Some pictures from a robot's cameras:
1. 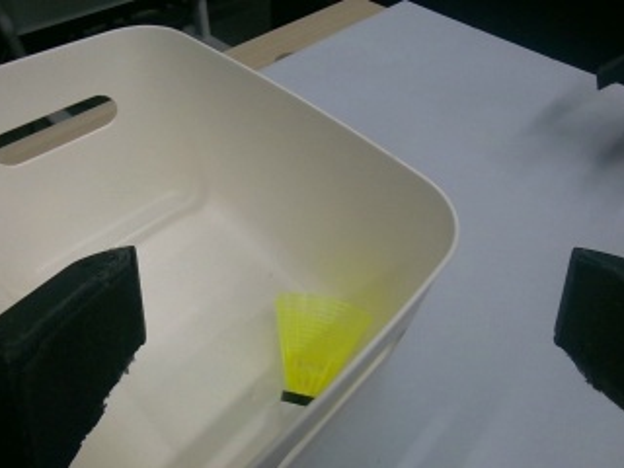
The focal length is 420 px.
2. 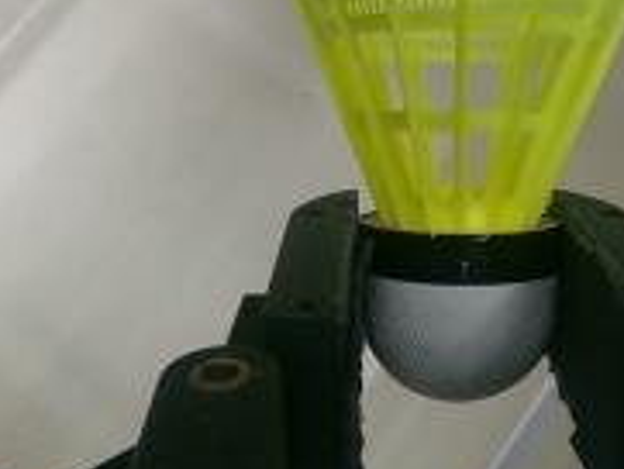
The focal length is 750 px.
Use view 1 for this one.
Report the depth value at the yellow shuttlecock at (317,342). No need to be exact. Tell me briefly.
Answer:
Depth: 0.26 metres.
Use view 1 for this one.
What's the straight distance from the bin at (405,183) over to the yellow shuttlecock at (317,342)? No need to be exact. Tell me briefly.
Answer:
I get 0.11 metres.
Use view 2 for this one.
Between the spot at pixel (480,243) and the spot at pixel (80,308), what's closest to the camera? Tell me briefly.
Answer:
That's the spot at pixel (480,243).
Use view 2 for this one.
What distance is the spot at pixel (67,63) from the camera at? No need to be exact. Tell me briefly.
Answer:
Maybe 0.29 metres.
